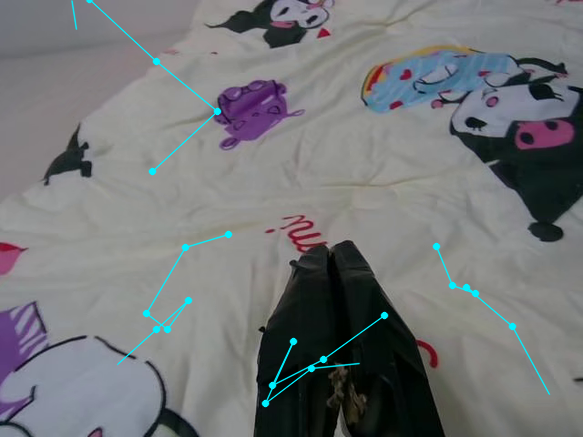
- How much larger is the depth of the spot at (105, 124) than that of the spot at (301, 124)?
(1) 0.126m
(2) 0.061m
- (2) 0.061m
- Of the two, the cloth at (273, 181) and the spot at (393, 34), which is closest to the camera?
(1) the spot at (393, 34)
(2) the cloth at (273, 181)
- (2) the cloth at (273, 181)
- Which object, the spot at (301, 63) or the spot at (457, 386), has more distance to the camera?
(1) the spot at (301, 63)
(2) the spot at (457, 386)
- (1) the spot at (301, 63)
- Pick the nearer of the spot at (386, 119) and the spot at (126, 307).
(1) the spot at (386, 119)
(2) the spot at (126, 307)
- (2) the spot at (126, 307)
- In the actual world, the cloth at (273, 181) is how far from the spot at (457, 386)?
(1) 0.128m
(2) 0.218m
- (2) 0.218m
